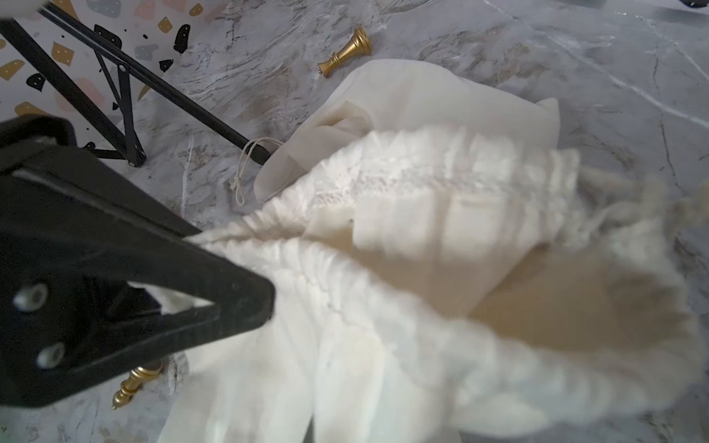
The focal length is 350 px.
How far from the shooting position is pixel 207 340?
0.353 ft

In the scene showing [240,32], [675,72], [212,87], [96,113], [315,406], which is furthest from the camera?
[240,32]

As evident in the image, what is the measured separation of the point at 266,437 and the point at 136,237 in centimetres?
7.0

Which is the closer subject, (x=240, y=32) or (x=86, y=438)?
(x=86, y=438)

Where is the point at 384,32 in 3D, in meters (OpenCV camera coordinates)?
(0.038, -0.222, 0.437)

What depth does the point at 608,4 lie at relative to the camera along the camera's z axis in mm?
360

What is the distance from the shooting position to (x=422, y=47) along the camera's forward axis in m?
0.407

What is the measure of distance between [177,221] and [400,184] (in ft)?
0.223

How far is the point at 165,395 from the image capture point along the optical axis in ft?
1.040

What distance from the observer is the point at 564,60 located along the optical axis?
347 mm

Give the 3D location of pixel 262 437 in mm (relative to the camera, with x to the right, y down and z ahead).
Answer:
(-30, 65, 111)

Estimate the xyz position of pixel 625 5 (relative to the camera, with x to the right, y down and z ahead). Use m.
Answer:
(0.272, -0.202, 0.355)

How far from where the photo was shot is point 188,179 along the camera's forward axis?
0.426 m

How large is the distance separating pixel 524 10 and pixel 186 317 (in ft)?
1.459

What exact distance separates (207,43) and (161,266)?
555 millimetres

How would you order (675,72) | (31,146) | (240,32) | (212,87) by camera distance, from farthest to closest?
(240,32) > (212,87) > (675,72) > (31,146)

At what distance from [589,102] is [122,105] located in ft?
1.531

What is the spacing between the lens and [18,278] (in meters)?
0.083

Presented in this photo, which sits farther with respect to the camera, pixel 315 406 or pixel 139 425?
pixel 139 425

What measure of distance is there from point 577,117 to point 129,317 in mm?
362

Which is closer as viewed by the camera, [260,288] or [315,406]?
[315,406]

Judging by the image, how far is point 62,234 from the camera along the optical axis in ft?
0.270

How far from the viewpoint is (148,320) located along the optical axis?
0.362 ft
